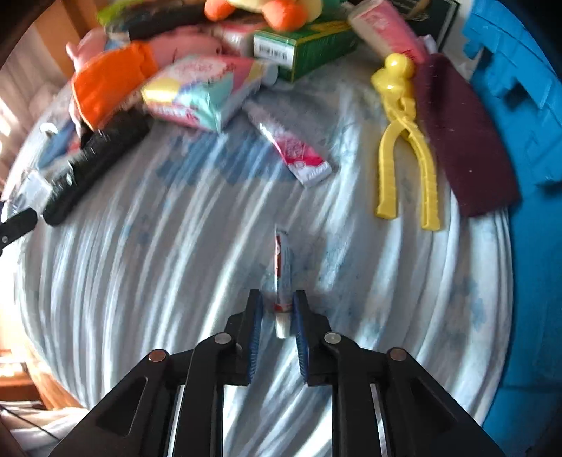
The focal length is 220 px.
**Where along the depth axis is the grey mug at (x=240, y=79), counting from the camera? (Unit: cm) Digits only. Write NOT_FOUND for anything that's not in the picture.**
NOT_FOUND

**Checking: how far is point (x=219, y=318) from the small tube at (x=282, y=281)? (Unit: cm) Digits only. Write NOT_FOUND for anything that's not in the picture.**
4.4

**Depth-wise, point (x=414, y=295) or point (x=349, y=94): which comes first?**
point (x=414, y=295)

**does the camera sit more than 30 cm from point (x=388, y=280)**
No

